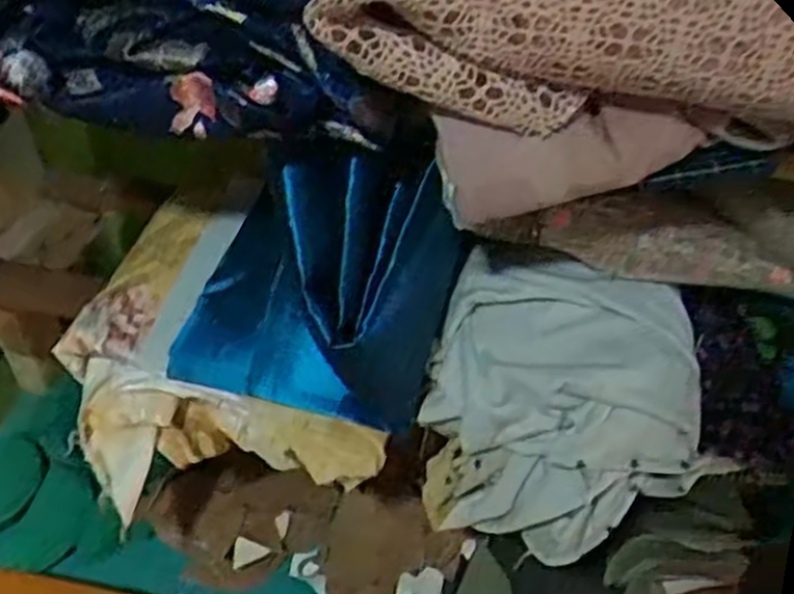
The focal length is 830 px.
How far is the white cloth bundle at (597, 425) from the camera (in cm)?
58.9
